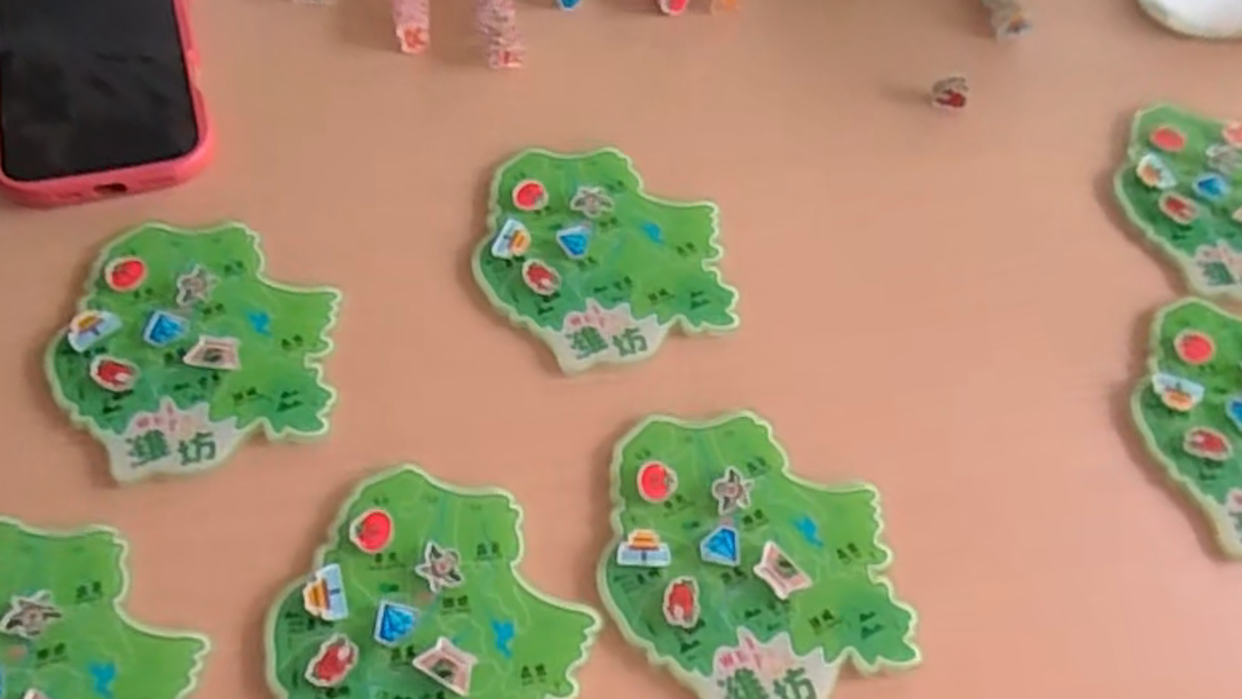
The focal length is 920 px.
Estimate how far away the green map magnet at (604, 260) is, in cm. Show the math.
Opposite edges: (471, 258), (721, 258)
True span ≈ 10.2 cm
Apparent span = 721 - 471 = 250 px
Distance from the camera = focal length * true span / apparent span = 920 * 10.2 / 250 = 37.5 cm
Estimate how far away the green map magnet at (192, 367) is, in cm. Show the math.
Opposite edges: (44, 352), (332, 350)
True span ≈ 10.7 cm
Apparent span = sqrt((332 - 44)^2 + (352 - 350)^2) = 288 px
Distance from the camera = focal length * true span / apparent span = 920 * 10.7 / 288 = 34.2 cm
